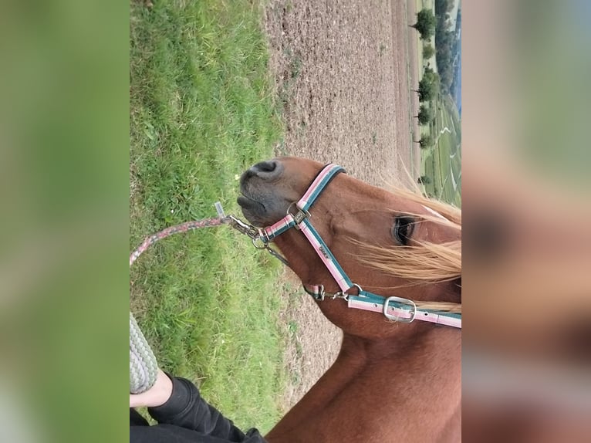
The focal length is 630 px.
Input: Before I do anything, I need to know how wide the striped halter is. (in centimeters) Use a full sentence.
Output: The striped halter is roughly 25.6cm across.
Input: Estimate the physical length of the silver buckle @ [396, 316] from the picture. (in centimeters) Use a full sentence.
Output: Along its longest axis, the silver buckle @ [396, 316] measures 6.1cm.
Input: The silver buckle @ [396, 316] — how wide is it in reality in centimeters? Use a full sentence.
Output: The silver buckle @ [396, 316] is roughly 4.3cm across.
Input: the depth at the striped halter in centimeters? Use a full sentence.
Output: By my estimate, the striped halter is 121.0cm from the camera.
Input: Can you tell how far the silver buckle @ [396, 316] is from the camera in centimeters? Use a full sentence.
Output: In camera coordinates, the silver buckle @ [396, 316] has a depth of 113.7cm.
